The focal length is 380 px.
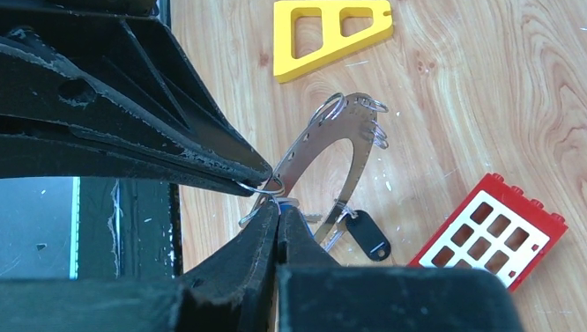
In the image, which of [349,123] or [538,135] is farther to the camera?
[538,135]

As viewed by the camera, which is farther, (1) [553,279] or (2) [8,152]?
(1) [553,279]

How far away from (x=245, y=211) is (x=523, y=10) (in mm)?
325

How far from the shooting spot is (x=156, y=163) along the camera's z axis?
0.129 m

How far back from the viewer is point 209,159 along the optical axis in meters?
0.137

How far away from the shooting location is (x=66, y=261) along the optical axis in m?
0.417

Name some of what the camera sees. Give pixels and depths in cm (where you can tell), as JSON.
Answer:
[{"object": "keyring", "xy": [323, 146]}, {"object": "black-headed key", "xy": [368, 234], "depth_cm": 31.3}]

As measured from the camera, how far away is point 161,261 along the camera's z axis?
1.259ft

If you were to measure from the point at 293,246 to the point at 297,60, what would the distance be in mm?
320

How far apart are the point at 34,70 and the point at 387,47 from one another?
1.126 feet

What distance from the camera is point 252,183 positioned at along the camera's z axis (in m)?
0.154

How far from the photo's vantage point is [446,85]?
0.350 meters

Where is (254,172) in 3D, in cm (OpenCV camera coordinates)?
(-1.6, 0.2, 15.2)

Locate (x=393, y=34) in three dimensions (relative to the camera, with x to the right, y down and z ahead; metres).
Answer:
(0.102, -0.133, 0.383)

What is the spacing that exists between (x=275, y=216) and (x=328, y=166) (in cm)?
23.5

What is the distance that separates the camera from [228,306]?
0.046 meters

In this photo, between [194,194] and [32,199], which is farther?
[32,199]

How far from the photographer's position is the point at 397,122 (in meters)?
0.353
